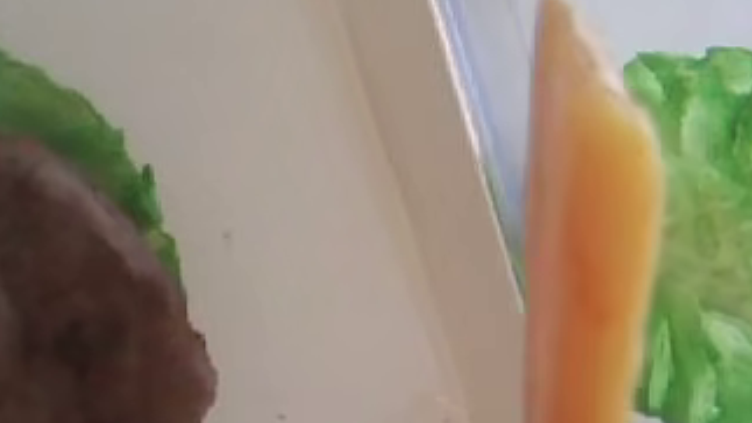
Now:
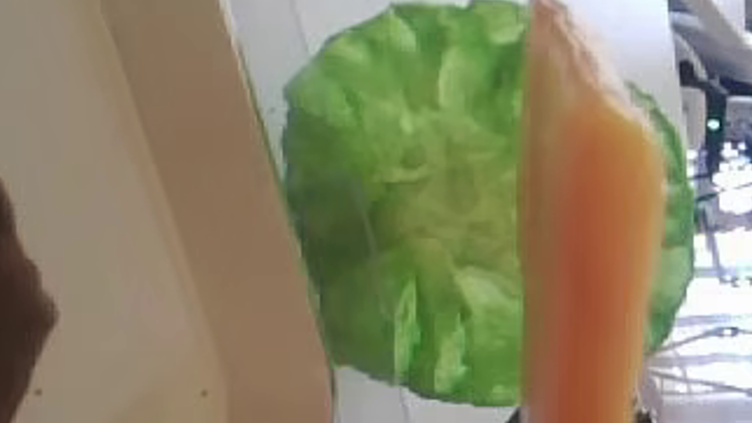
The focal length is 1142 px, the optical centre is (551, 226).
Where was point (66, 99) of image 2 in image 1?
[319, 160]
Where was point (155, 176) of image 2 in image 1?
[404, 222]
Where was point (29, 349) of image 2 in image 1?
[189, 411]
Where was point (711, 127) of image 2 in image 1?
out of view
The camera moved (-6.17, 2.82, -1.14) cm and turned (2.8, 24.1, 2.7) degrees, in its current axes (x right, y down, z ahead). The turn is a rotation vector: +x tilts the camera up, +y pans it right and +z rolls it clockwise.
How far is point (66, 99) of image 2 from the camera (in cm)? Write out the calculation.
Match in image 1: (319, 160)
Lens distortion: small
Corrected for the turn = (319, 160) rotated by (-2.8, -24.1, -2.7) degrees = (-267, 235)
Shift in x = -267 − 66 = -333 px
Pixels from centre = -267 − 551 = -818 px
Depth = (focal length × move right − pixels from centre × move ahead) / shift = (1142 × (-6.17) − (-818) × (-1.14)) / (-333) = (-7046.14 − 932.52) / (-333) = -7978.66 / (-333) = 24.0 cm
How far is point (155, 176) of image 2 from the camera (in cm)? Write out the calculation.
Match in image 1: (404, 222)
Lens distortion: small
Corrected for the turn = (404, 222) rotated by (-2.8, -24.1, -2.7) degrees = (-146, 303)
Shift in x = -146 − 155 = -301 px
Pixels from centre = -146 − 551 = -697 px
Depth = (focal length × move right − pixels from centre × move ahead) / shift = (1142 × (-6.17) − (-697) × (-1.14)) / (-301) = (-7046.14 − 794.58) / (-301) = -7840.72 / (-301) = 26.0 cm
